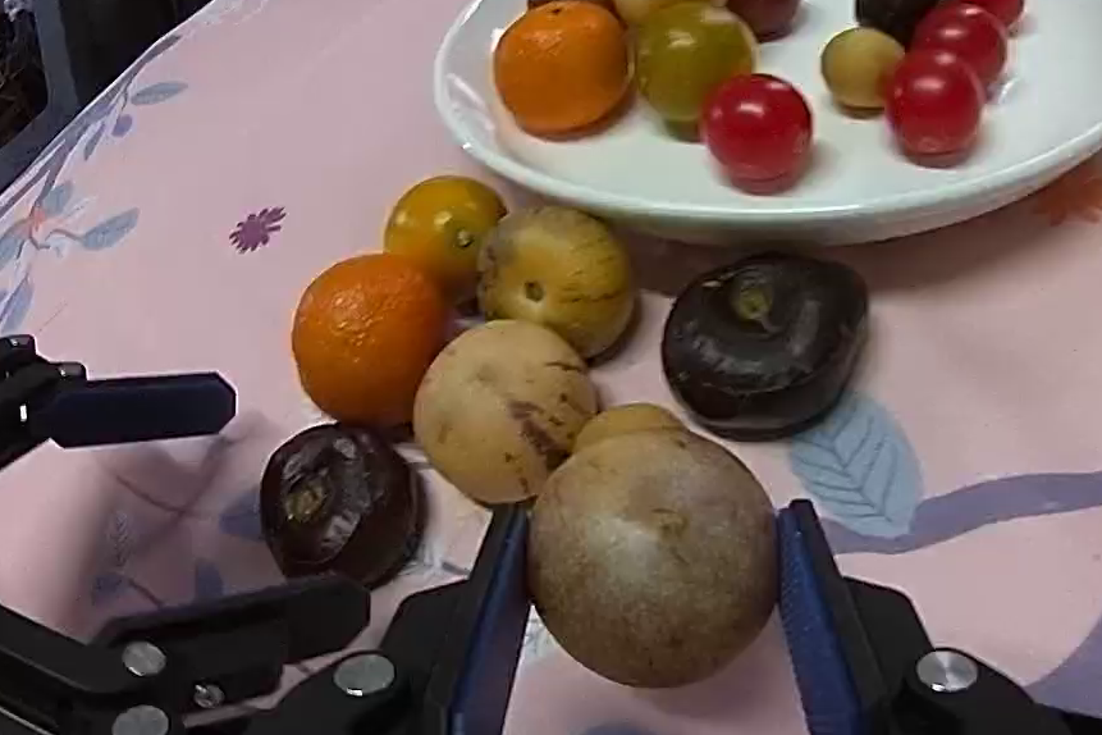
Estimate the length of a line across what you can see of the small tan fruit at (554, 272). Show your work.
True size ~ 4.1 cm
Endpoints: (484, 243), (634, 305)
Size in the image = sqrt((634 - 484)**2 + (305 - 243)**2) = 162 px
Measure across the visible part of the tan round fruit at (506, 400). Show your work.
True size ~ 4.0 cm
Endpoints: (443, 476), (559, 338)
Size in the image = sqrt((559 - 443)**2 + (476 - 338)**2) = 180 px
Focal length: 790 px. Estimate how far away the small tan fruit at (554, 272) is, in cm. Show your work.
Depth = focal length * true size / size in the image = 790 * 4.1 / 162 = 20.0 cm
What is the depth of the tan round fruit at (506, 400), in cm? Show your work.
Depth = focal length * true size / size in the image = 790 * 4.0 / 180 = 17.6 cm
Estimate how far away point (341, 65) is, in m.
0.362
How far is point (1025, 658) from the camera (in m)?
0.131
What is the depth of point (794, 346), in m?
0.168
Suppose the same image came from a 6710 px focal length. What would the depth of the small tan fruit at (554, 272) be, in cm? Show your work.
Depth = focal length * true size / size in the image = 6710 * 4.1 / 162 = 169.8 cm
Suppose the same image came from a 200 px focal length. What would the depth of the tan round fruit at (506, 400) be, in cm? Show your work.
Depth = focal length * true size / size in the image = 200 * 4.0 / 180 = 4.4 cm
